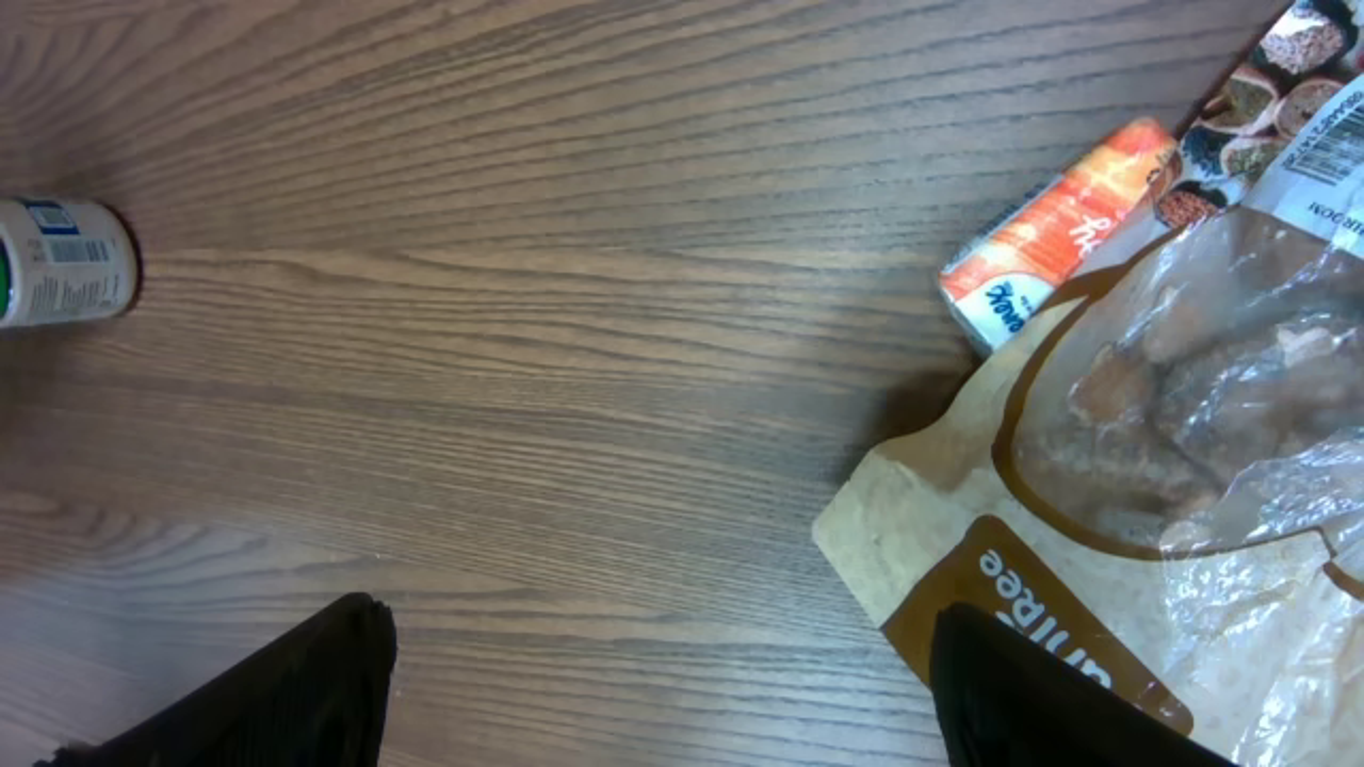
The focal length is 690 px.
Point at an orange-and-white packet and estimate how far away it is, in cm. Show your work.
Pixel: (1011, 267)
Edges: (1031, 196), (1088, 253)
Apparent span = √((1088 - 1031)² + (253 - 196)²) = 81 px
Physical span ≈ 2.5 cm
Distance from the camera = focal length · physical span / apparent span = 690 · 2.5 / 81 = 21.3 cm
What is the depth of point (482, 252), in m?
0.31
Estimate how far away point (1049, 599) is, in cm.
18.8
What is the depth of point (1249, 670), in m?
0.16
